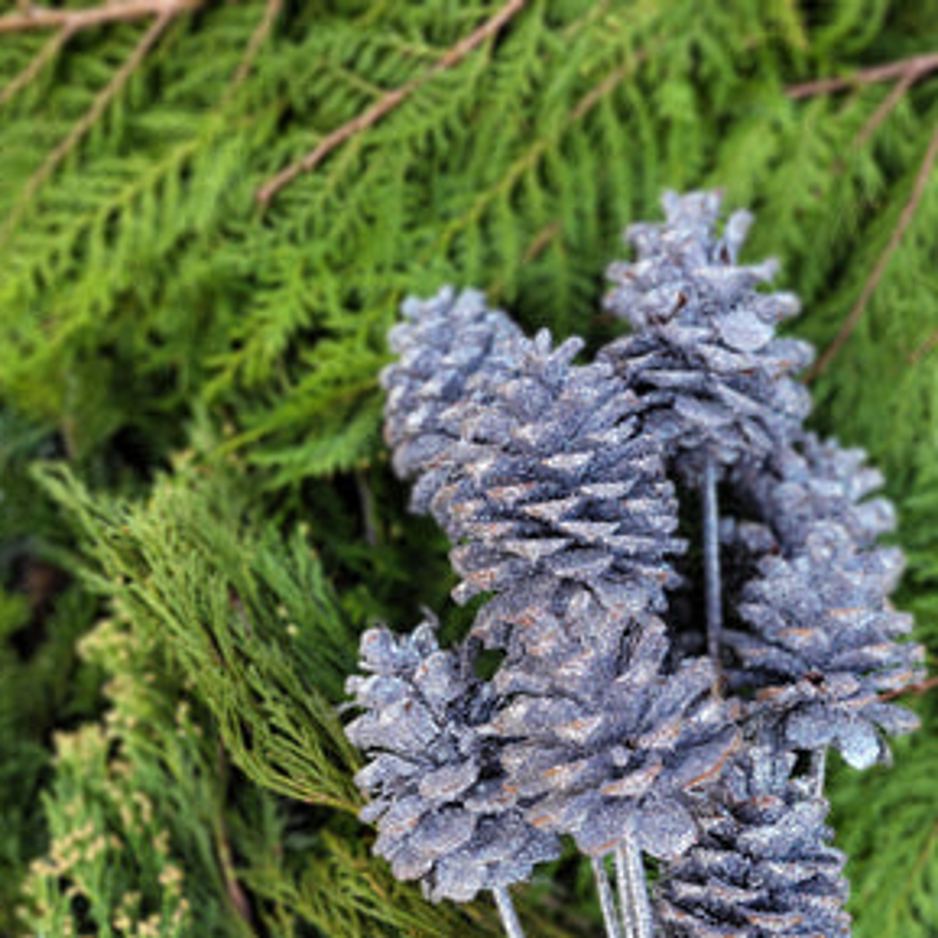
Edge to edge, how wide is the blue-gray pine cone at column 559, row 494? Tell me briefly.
Somewhere near 4.7 cm.

